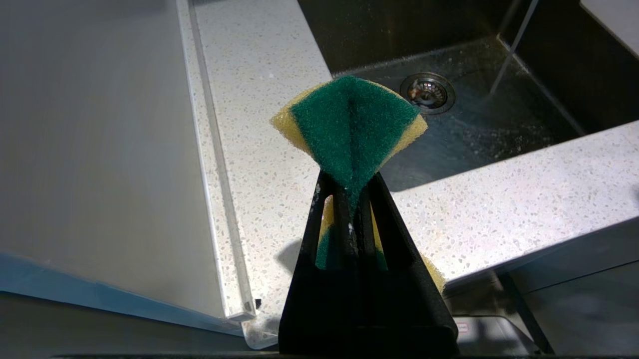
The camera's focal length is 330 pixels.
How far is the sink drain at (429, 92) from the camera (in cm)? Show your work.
Real span ≈ 11.4 cm
Opposite edges: (410, 76), (449, 108)
Span in the image = √((449 − 410)² + (108 − 76)²) = 50 px
Distance = focal length × real span / span in the image = 330 × 11.4 / 50 = 75.2 cm
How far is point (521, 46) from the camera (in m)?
0.733
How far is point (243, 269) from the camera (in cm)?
29.9
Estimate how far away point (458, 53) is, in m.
0.748
